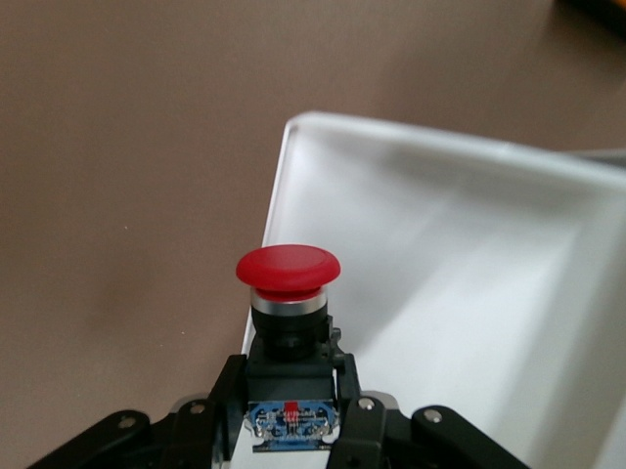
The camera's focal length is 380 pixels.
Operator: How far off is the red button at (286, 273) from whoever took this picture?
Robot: 14 cm
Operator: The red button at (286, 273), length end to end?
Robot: 4 cm
